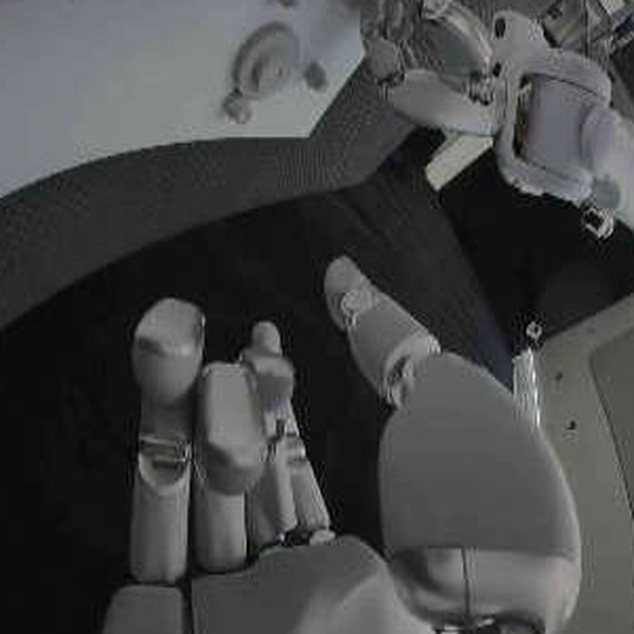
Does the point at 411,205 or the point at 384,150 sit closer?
the point at 384,150

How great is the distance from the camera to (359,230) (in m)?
1.319

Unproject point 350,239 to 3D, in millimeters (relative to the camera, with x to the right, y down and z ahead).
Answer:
(148, -282, 1255)

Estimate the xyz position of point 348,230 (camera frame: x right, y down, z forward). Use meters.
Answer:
(0.139, -0.313, 1.259)

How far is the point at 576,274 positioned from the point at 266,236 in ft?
9.183

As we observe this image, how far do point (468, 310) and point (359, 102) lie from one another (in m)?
2.142

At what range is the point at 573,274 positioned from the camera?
6.590ft

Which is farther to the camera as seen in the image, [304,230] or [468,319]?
[468,319]

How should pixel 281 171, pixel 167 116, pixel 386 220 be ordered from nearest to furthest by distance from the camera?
pixel 167 116
pixel 281 171
pixel 386 220

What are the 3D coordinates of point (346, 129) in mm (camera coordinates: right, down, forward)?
(46, -252, 442)

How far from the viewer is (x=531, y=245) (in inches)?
85.17

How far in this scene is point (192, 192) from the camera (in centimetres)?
30.3

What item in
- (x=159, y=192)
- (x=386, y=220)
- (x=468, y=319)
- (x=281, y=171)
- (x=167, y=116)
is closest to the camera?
(x=167, y=116)

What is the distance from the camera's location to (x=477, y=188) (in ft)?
7.427

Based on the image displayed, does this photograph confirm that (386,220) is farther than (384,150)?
Yes

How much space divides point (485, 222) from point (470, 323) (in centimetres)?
83.4

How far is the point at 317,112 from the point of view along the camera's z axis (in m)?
0.342

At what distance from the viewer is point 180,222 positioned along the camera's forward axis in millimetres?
328

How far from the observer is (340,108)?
1.229 ft

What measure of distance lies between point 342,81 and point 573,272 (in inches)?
114.68

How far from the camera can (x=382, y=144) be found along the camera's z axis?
0.605m

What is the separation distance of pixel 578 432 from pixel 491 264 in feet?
4.795

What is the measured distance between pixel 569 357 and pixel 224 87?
9.553 feet
